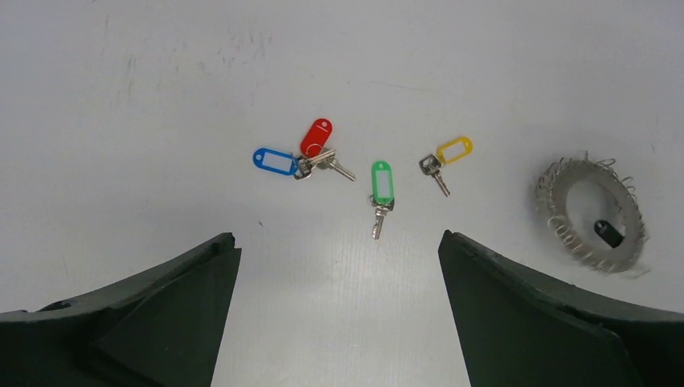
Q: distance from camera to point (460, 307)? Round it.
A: It's roughly 5 in from the lens.
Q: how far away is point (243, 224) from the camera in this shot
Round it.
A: About 14 in.
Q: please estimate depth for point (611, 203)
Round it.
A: Maybe 18 in.
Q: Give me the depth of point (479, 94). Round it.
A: Approximately 17 in.
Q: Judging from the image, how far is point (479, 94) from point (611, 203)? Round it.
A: Approximately 9 in.
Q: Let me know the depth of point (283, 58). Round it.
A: Close to 15 in.
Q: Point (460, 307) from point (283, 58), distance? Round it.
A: They're about 13 in apart.
